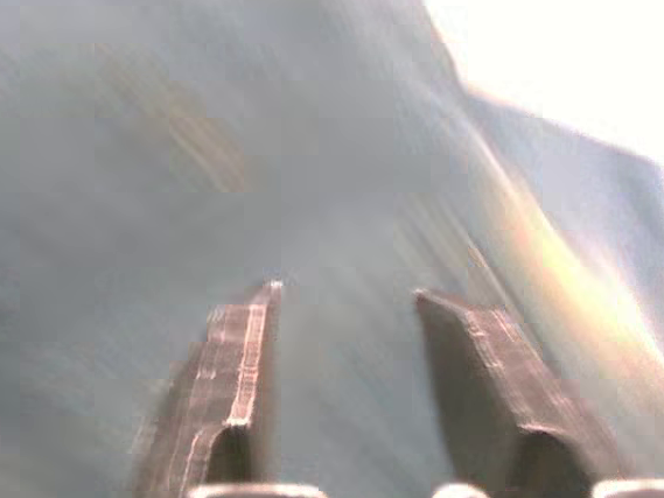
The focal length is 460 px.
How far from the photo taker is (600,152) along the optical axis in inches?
9.36

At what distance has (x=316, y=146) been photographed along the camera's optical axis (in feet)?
0.587

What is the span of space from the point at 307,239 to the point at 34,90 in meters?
0.105

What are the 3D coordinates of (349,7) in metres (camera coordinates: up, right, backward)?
(0.112, 0.008, -0.210)

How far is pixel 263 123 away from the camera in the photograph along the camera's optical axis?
0.572ft

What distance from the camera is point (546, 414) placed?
6.3 cm

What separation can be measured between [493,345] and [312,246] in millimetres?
97

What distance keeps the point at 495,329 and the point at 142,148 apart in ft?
0.426

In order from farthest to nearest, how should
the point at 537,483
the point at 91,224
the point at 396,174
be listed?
the point at 396,174 > the point at 91,224 > the point at 537,483

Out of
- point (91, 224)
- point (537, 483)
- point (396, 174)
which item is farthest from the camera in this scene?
point (396, 174)

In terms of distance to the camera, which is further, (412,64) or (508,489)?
(412,64)

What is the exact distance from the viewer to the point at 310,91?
0.613 feet

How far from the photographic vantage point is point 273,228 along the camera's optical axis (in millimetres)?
161

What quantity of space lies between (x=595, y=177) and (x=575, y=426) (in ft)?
0.668

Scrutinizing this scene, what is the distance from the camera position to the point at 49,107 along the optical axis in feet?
0.487

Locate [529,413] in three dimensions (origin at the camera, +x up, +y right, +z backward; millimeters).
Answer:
(-23, 27, -63)

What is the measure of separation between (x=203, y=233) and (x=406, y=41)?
139 mm

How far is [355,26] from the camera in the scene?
0.207 metres

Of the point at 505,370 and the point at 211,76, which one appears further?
the point at 211,76

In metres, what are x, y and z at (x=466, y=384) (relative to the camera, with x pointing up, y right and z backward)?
(-0.022, 0.022, -0.075)

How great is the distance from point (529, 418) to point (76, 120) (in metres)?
0.157

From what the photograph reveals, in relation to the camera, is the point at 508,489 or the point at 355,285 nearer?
the point at 508,489

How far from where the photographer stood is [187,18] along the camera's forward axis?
0.585ft
